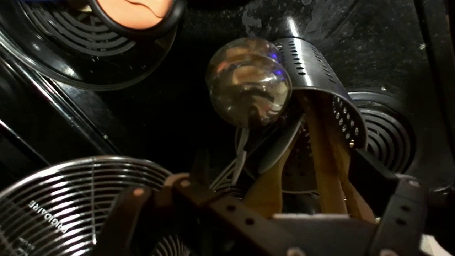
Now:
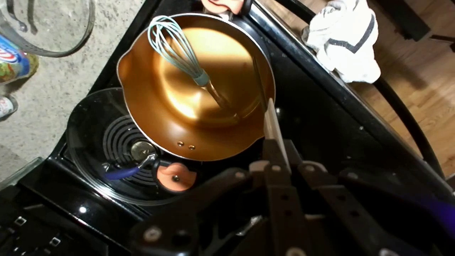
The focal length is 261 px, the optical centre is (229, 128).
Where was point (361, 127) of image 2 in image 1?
[424, 47]
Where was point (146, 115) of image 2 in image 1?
out of view
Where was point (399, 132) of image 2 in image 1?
hidden
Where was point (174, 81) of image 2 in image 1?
out of view
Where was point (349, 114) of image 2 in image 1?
[421, 20]
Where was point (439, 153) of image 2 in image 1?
hidden
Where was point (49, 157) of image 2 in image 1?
out of view
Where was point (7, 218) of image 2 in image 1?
out of view
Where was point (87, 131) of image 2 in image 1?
out of view
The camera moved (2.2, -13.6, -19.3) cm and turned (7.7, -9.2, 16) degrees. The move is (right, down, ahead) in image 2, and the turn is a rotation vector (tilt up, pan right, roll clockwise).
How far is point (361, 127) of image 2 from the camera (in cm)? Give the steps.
Match in image 1: (424, 47)
Lens distortion: small
With the camera's turn undone = (424, 47) rotated by (-7.7, 9.2, -16) degrees = (456, 15)
Parallax in y = 15 − 127 = -112 px
Pixels from centre = 15 − 128 = -113 px
Depth = (focal length × move down − pixels from centre × move ahead) ÷ parallax = (261 × (-13.6) − (-113) × (-19.3)) ÷ (-112) = (-3549.6 − 2180.9) ÷ (-112) = -5730.5 ÷ (-112) = 51.2 cm
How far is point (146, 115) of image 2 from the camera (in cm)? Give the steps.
Match in image 1: out of view, so can't triangulate
Estimated depth ≈ 44.1 cm
